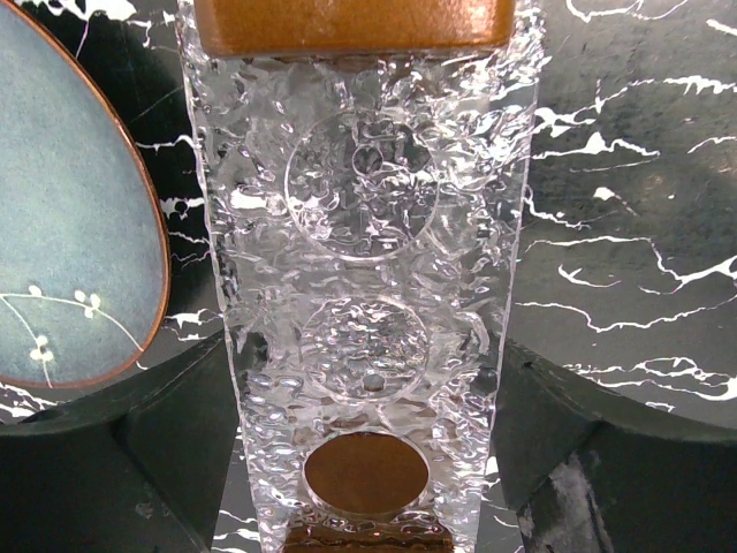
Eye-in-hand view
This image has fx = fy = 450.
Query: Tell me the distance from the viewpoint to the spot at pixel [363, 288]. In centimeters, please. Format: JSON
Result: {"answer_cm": 11.3}
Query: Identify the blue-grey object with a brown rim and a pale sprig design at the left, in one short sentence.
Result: It looks like a decorated ceramic plate.
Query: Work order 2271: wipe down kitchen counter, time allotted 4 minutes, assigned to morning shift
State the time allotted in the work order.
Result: 4 minutes
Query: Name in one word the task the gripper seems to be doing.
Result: Grasping
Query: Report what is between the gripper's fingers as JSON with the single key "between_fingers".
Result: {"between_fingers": "clear, rippled item with round outlines"}
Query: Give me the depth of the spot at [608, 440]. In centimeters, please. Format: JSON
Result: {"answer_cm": 6.7}
